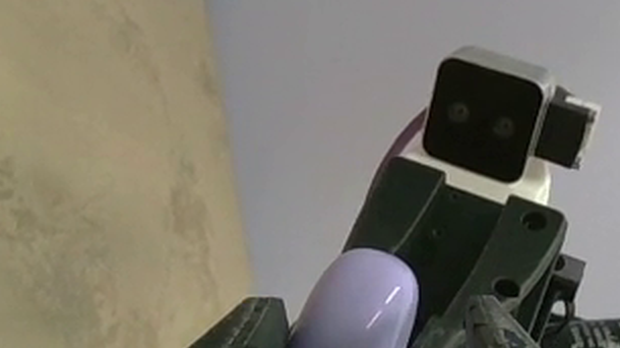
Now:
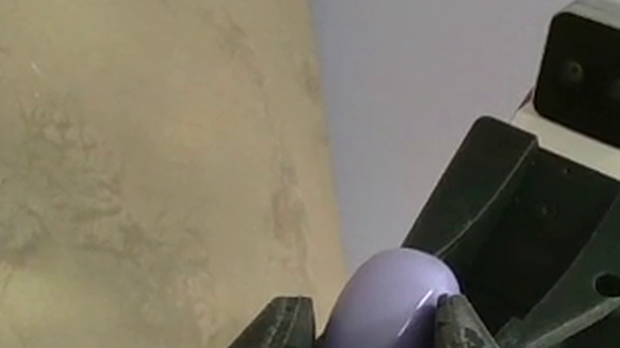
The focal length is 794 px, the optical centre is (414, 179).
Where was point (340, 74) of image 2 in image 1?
[239, 76]
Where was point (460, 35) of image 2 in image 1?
[358, 36]
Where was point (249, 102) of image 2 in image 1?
[145, 97]
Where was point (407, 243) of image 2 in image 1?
moved
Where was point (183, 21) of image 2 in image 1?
[75, 11]
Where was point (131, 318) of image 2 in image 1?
[25, 302]
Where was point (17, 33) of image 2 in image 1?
out of view
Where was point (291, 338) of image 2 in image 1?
on the gripper
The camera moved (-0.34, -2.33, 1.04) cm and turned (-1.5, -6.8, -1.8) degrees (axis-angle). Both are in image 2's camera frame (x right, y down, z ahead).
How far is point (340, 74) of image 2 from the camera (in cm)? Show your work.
Match in image 1: (239, 76)
Lens distortion: small
Corrected for the turn = (239, 76) rotated by (1.5, 6.8, 1.8) degrees = (339, 53)
Parallax in y = 53 - 74 = -21 px
Pixels from centre = 53 - 179 = -126 px
Depth = (focal length × move down - pixels from centre × move ahead) / parallax = (794 × (-2.33) - (-126) × 1.04) / (-21) = (-1850.02 - (-131.04)) / (-21) = -1718.98 / (-21) = 81.9 cm
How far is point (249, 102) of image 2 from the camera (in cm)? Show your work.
Match in image 1: (145, 97)
Lens distortion: small
Corrected for the turn = (145, 97) rotated by (1.5, 6.8, 1.8) degrees = (249, 72)
Parallax in y = 72 - 102 = -30 px
Pixels from centre = 72 - 179 = -107 px
Depth = (focal length × move down - pixels from centre × move ahead) / parallax = (794 × (-2.33) - (-107) × 1.04) / (-30) = (-1850.02 - (-111.28)) / (-30) = -1738.74 / (-30) = 58.0 cm
